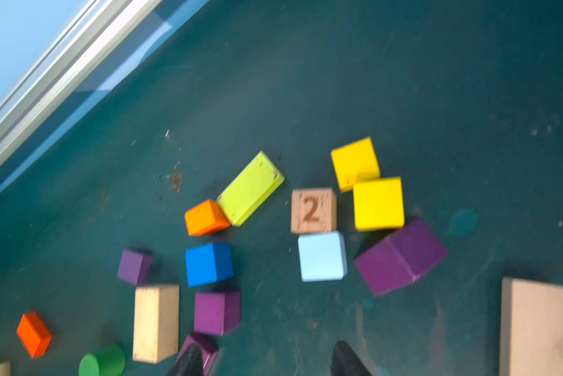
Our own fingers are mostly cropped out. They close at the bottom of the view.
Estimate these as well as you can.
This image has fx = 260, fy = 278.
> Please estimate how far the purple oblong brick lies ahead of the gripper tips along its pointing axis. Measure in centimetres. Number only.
7.6
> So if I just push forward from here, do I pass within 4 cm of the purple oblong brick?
no
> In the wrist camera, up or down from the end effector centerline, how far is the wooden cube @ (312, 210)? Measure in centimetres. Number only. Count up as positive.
0.6
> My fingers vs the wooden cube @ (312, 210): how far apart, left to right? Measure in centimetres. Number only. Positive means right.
3.6
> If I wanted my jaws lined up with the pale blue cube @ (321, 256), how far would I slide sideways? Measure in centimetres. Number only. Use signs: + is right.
4.2
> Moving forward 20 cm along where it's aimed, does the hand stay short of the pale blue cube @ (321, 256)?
no
